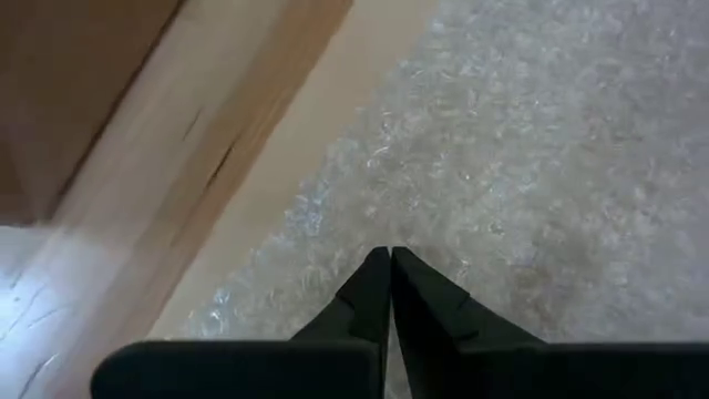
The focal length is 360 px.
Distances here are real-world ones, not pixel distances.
- Now find how far the spot at pixel (545, 184) is from the spot at pixel (366, 200).
- About 57 mm
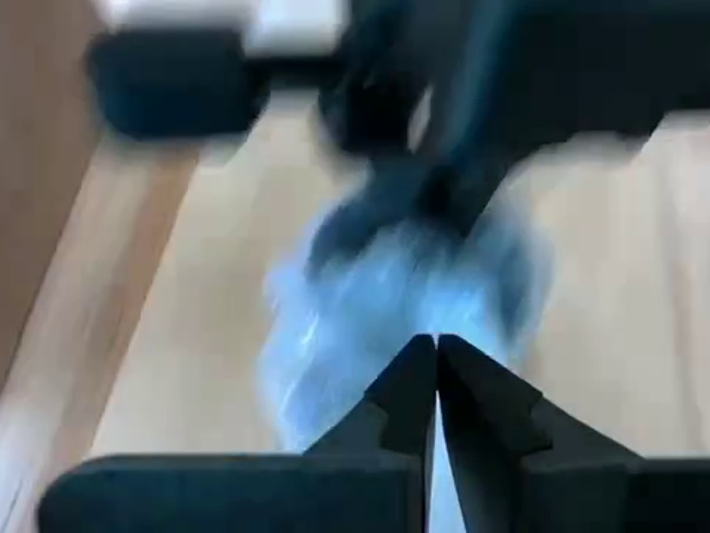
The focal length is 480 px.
- Now find how far the spot at pixel (666, 270) is from the spot at pixel (73, 157).
- About 380 mm
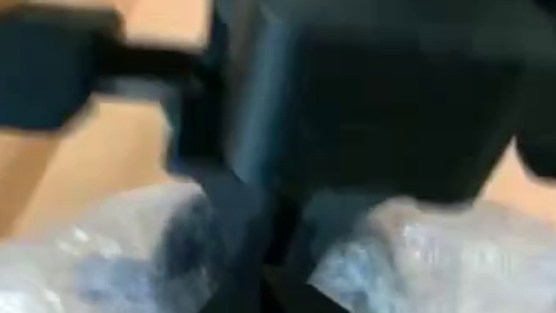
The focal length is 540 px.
- Now find how far the spot at pixel (157, 173) is from the spot at pixel (64, 193).
- About 54 mm
